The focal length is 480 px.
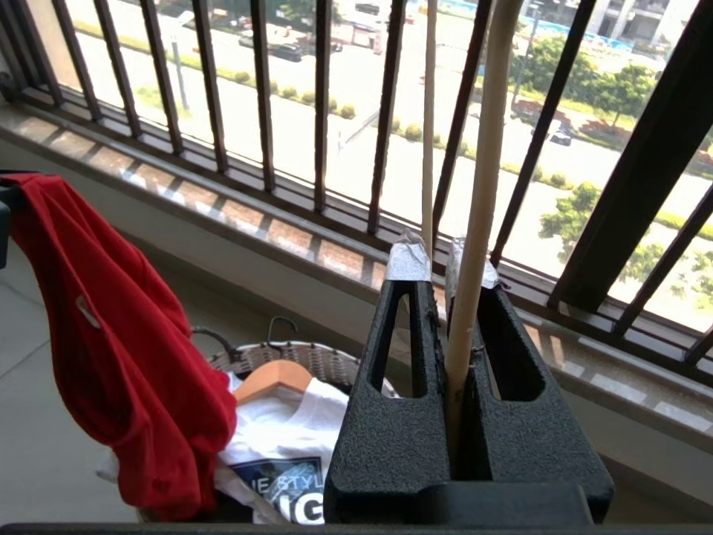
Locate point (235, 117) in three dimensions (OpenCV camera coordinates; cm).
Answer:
(-25.1, -31.6, 103.9)

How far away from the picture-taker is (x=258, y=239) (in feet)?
3.463

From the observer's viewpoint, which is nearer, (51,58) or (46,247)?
(46,247)

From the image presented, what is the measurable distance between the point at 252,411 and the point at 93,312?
34.4 cm

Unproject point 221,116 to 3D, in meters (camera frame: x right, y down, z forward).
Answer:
(-0.279, -0.317, 1.038)

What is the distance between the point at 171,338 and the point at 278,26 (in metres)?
0.591

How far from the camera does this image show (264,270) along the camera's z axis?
3.676 feet

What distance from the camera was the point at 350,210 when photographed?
1.047m

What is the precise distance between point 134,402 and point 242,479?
0.772 feet

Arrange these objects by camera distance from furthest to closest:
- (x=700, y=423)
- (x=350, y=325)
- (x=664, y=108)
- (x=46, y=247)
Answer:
(x=350, y=325) → (x=700, y=423) → (x=664, y=108) → (x=46, y=247)

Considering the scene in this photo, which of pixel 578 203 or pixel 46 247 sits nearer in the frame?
pixel 46 247

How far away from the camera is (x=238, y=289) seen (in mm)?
1236

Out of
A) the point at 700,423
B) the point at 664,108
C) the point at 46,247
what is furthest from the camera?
the point at 700,423

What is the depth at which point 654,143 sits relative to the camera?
652 millimetres

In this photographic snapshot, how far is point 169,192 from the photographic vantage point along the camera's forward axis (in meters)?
1.147

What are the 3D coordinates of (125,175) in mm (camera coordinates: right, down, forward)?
(-540, -216, 1185)

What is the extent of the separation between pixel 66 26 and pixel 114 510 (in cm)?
101.0

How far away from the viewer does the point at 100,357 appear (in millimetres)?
435

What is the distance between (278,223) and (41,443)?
0.643 meters

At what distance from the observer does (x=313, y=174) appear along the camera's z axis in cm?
105.0

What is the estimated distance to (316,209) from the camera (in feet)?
3.423

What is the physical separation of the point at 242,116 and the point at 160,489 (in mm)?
748

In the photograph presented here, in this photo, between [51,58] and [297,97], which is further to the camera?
[51,58]
